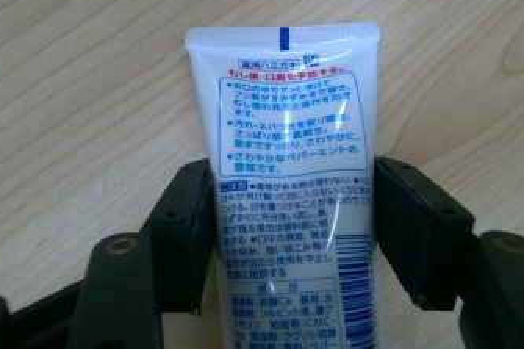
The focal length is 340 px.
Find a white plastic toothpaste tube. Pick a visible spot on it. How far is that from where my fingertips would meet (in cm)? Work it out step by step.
Where the fingertips would meet: at (287, 187), depth: about 11.4 cm
White plastic toothpaste tube: at (287, 79), depth: about 8.9 cm
Ahead = object depth - fingertip depth = 8.9 - 11.4 = -2.5 cm
Right of the fingertips: about -0.2 cm
Down from the fingertips: about -3.0 cm
Total distance = sqrt(ahead^2 + right^2 + down^2) = sqrt((-2.5)^2 + (-0.2)^2 + (-3.0)^2) = 3.9 cm
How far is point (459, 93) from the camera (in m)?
0.116
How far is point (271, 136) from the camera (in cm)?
8.7
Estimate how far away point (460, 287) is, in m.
0.071
